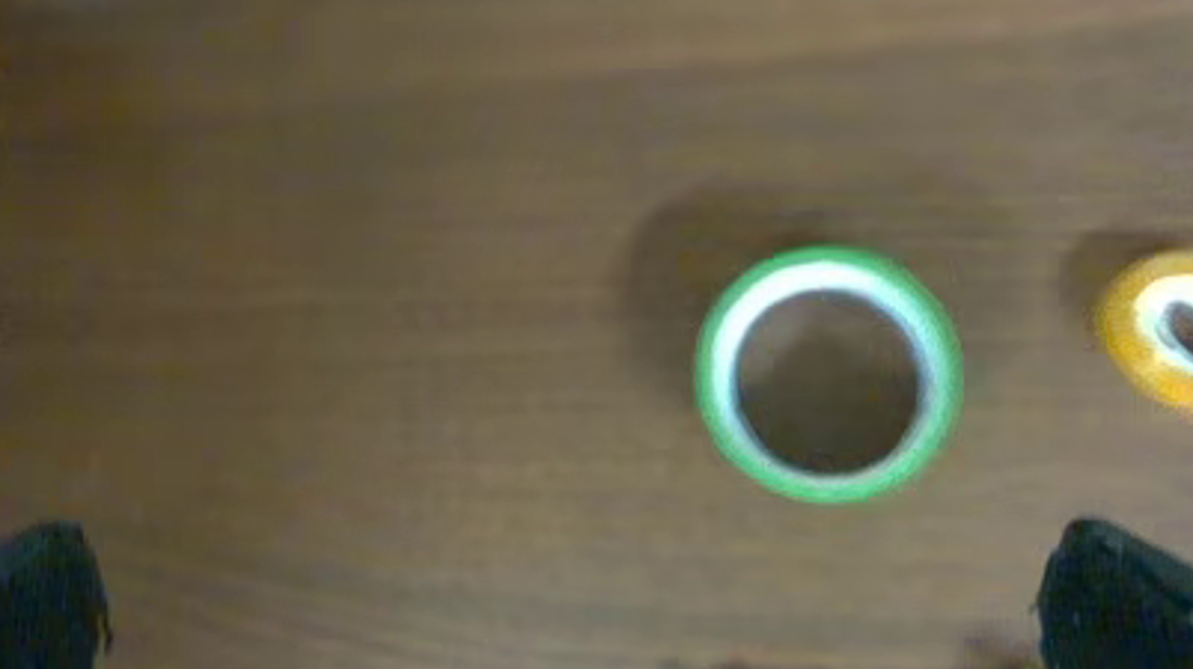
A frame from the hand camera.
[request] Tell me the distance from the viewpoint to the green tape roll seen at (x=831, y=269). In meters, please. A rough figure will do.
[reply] 0.36 meters.
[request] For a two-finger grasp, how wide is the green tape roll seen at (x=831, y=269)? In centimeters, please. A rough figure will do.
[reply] 9 centimeters.
